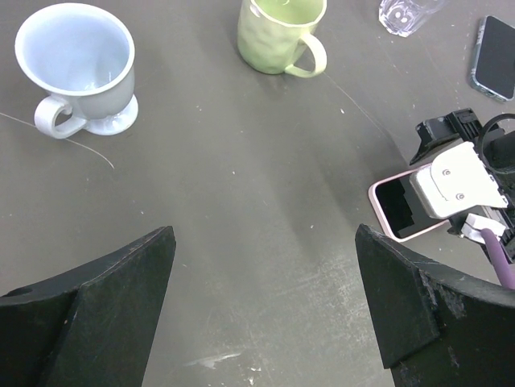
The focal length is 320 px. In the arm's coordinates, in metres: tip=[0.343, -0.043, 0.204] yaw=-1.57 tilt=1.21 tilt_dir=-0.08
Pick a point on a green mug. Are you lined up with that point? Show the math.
Green mug: at (276, 28)
Where the gripper would land if lowered vertically: (229, 270)
Gap right in the picture ≈ 0.031 m
Gap up in the picture ≈ 0.232 m
Picture right, in the arm's axes = (cos(yaw), sin(yaw)) = (cos(-1.57), sin(-1.57)) = (0.001, -1.000)
Picture up, in the arm's axes = (-sin(yaw), cos(yaw)) = (1.000, 0.001)
Move = gap right × picture right + gap up × picture up = 0.031 × (0.001, -1.000) + 0.232 × (1.000, 0.001) = (0.232, -0.031) m
Target = tip + move = (0.343, -0.043) + (0.232, -0.031) = (0.575, -0.074) m
Distance to move = √(0.232² + (-0.031)²) = 0.234 m
Lined up (within 0.02 m)? 0.234 ≥ 0.02, so no
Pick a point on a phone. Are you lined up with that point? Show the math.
Phone: at (397, 205)
Where the gripper would land if lowered vertically: (229, 270)
Gap right in the picture ≈ 0.198 m
Gap up in the picture ≈ 0.079 m
Picture right, in the arm's axes = (cos(yaw), sin(yaw)) = (cos(-1.57), sin(-1.57)) = (0.001, -1.000)
Picture up, in the arm's axes = (-sin(yaw), cos(yaw)) = (1.000, 0.001)
Move = gap right × picture right + gap up × picture up = 0.198 × (0.001, -1.000) + 0.079 × (1.000, 0.001) = (0.079, -0.198) m
Target = tip + move = (0.343, -0.043) + (0.079, -0.198) = (0.422, -0.241) m
Distance to move = √(0.079² + (-0.198)²) = 0.213 m
Lined up (within 0.02 m)? 0.213 ≥ 0.02, so no
